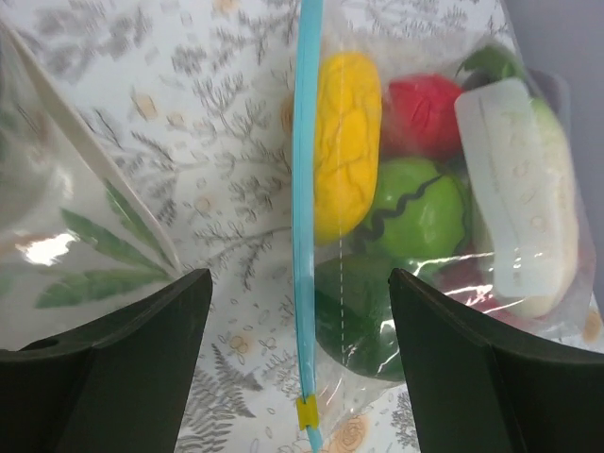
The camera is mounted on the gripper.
[INFO] the leaf-patterned dish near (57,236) forward separation from the jaw tips along the approach axis (m): 0.043
[INFO] the zip-top bag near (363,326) separation from fingertips (m): 0.059
[INFO] the leaf-patterned dish L-R distance from jaws (m; count right as positive): -0.132
